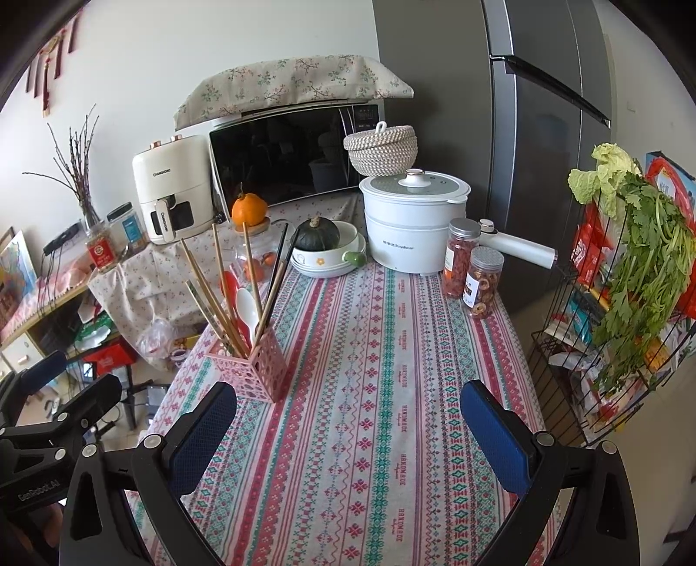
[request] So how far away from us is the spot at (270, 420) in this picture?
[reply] It's roughly 34 cm from the lens.
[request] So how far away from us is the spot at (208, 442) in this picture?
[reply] It's roughly 8 cm from the lens.
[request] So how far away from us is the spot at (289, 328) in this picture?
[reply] It's roughly 47 cm from the lens.
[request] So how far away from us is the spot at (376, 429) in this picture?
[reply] It's roughly 32 cm from the lens.
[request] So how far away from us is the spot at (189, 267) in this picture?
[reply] It's roughly 67 cm from the lens.
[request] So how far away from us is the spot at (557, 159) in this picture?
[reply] It's roughly 50 cm from the lens.
